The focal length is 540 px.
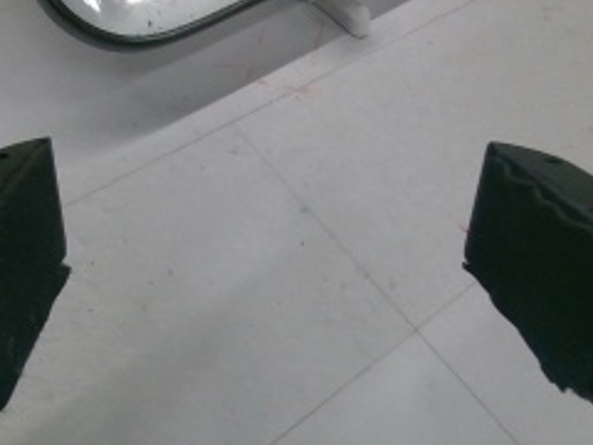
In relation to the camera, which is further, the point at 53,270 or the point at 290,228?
the point at 290,228

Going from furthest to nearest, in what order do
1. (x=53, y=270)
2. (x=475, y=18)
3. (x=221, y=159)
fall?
1. (x=475, y=18)
2. (x=221, y=159)
3. (x=53, y=270)

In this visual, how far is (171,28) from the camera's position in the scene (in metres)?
0.166

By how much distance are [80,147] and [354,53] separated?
113mm

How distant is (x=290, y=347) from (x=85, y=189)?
0.269ft

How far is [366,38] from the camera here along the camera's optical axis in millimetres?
224

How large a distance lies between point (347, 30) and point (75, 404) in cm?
17.4

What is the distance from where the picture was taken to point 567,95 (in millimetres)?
224

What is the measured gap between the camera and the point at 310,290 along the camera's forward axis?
0.162 metres

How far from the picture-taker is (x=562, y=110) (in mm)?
219

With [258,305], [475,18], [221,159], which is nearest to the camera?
[258,305]

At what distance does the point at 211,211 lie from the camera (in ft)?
0.558

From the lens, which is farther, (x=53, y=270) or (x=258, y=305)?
(x=258, y=305)

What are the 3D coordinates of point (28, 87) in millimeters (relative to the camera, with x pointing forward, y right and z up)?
(184, -97, 49)

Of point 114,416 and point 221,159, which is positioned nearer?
point 114,416

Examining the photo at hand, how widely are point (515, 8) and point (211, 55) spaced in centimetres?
13.9

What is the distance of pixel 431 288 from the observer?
16.9 cm

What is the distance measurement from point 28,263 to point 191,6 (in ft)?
0.374

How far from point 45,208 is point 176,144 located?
0.092 m

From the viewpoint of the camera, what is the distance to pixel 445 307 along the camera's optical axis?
0.166 meters

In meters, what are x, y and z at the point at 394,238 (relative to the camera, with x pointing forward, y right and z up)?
(0.176, 0.030, -0.005)

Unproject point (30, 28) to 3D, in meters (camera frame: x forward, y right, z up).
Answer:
(0.199, -0.104, 0.076)

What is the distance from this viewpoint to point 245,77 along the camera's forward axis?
20.3 cm
